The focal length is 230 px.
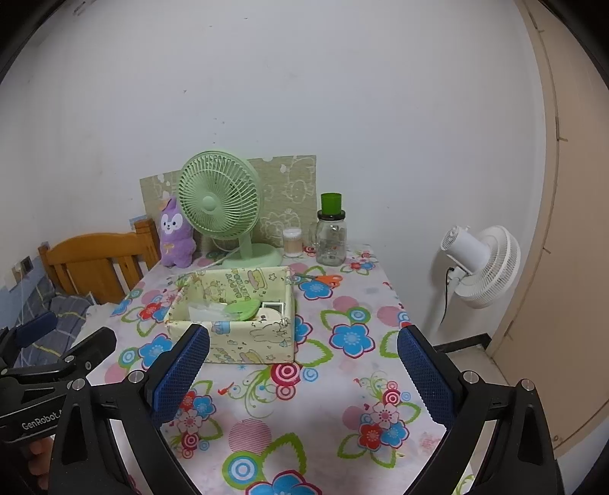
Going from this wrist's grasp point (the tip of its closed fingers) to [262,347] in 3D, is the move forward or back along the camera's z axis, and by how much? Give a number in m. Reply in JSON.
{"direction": "forward", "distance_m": 0.196}

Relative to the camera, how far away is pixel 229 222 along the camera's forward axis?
1.615ft

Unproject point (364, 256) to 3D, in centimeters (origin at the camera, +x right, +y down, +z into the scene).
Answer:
(18.1, -1.3, 66.6)

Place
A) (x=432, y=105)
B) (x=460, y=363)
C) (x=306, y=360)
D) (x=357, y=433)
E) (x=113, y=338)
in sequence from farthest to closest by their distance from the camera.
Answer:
1. (x=460, y=363)
2. (x=432, y=105)
3. (x=306, y=360)
4. (x=357, y=433)
5. (x=113, y=338)

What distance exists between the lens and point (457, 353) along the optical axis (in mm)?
1091

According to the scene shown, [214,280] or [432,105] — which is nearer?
[214,280]

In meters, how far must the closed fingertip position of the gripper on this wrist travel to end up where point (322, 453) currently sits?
0.220

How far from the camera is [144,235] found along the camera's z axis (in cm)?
67.5

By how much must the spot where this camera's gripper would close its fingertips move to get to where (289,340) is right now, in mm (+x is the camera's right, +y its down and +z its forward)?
(-21, 77, 193)

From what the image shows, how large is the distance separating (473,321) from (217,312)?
4.158ft

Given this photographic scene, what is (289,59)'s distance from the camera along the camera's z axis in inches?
19.06

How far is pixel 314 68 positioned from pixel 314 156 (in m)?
0.278

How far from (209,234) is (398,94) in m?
0.676

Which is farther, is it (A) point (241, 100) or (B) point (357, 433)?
(A) point (241, 100)

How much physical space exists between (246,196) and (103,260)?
779mm

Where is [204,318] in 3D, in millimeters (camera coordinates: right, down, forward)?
(-156, 91, 341)

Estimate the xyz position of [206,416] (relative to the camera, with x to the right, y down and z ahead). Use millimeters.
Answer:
(-138, 222, 260)

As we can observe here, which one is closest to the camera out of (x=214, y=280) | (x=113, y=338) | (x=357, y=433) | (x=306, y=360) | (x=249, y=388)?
(x=113, y=338)

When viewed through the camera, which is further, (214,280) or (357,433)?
(214,280)

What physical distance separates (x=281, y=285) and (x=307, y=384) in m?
0.195

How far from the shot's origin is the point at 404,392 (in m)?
0.284

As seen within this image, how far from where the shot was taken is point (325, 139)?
61.0cm

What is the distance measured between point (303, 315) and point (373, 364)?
0.175 metres

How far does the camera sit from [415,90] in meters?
0.518

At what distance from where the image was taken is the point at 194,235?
73.5 cm

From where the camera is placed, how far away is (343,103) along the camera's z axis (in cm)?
55.6

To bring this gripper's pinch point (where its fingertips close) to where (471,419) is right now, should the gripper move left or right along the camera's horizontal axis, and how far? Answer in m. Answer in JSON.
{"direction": "right", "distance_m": 0.049}
